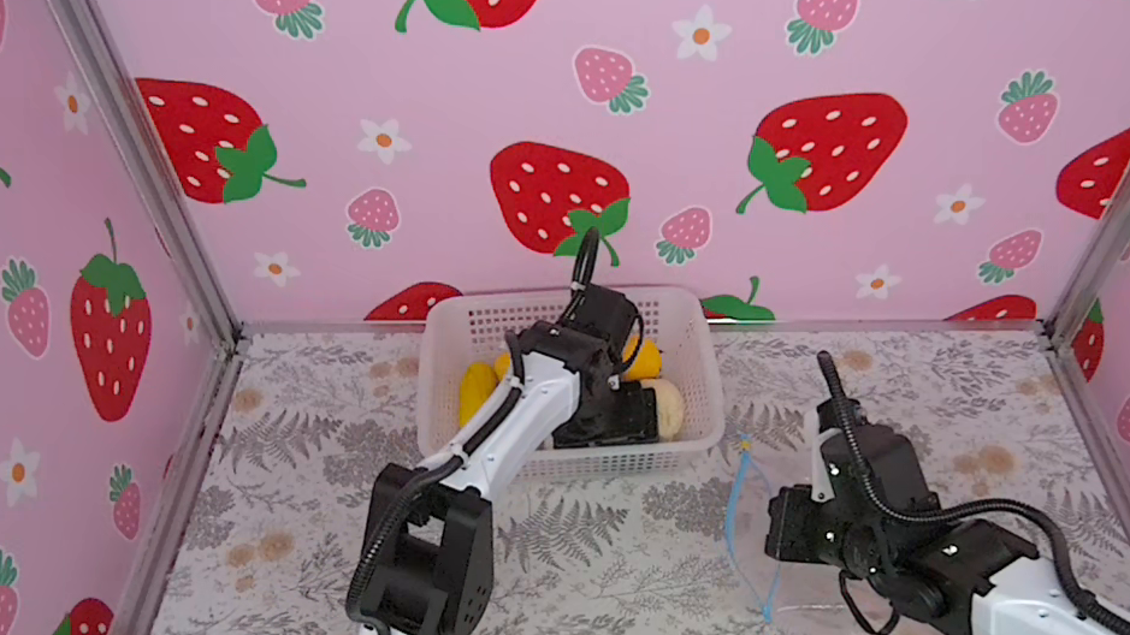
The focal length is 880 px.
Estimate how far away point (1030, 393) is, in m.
1.173
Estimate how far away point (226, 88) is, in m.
1.000
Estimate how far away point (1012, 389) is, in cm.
117.9
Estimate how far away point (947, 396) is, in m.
1.167
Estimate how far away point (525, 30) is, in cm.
95.0
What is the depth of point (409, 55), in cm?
96.7
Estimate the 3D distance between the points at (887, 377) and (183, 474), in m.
0.941
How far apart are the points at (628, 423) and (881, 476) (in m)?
0.374
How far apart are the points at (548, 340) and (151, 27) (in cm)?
58.1
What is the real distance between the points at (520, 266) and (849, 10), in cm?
50.4
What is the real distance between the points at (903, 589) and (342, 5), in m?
0.806
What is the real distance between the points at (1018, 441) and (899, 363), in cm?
18.3
